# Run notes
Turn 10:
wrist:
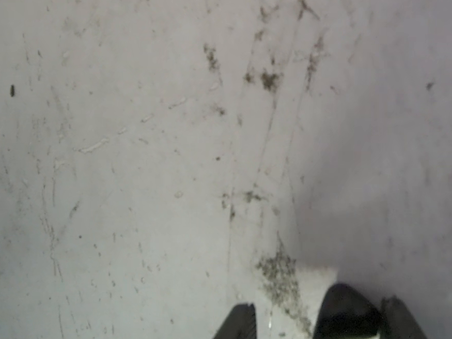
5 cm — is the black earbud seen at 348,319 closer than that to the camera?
no
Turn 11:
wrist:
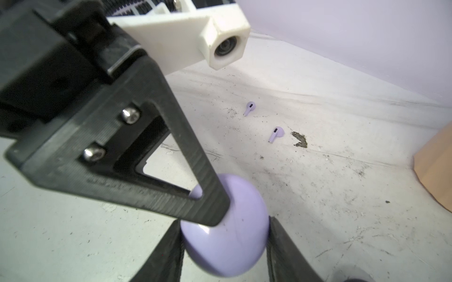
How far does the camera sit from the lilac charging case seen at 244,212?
approx. 8.3 cm
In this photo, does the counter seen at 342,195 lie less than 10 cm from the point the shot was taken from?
no
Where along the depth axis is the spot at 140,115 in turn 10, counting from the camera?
approx. 13.6 cm
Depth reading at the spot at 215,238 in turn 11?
approx. 7.9 cm
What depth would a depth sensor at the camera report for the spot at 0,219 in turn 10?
approx. 22.5 cm
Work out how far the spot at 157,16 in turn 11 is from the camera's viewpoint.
approx. 9.1 cm
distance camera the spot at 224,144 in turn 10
approx. 11.6 cm
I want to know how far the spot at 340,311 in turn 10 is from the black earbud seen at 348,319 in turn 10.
approx. 0.3 cm
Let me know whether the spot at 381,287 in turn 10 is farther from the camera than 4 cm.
yes
